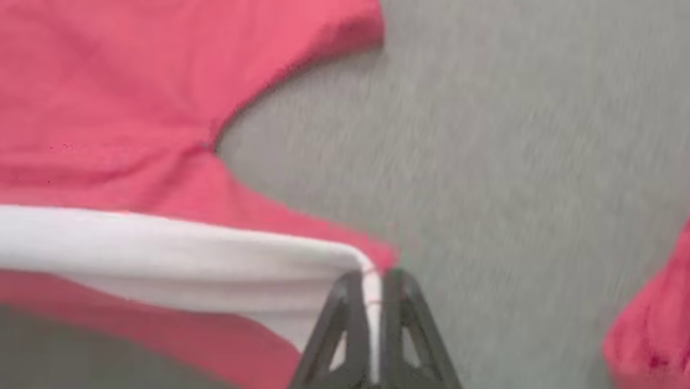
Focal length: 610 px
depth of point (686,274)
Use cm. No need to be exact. Close to 20 centimetres.
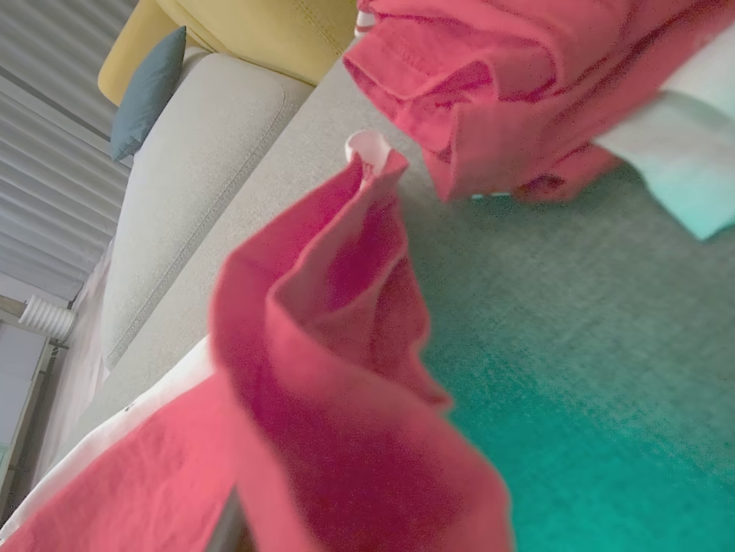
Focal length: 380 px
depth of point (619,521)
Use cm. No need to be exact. Close to 8 centimetres.
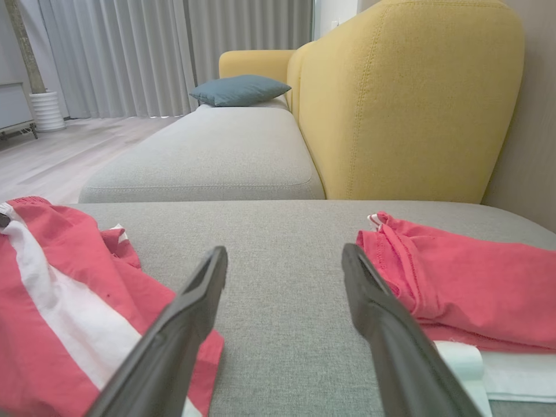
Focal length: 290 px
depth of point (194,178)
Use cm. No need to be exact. Close to 63 centimetres.
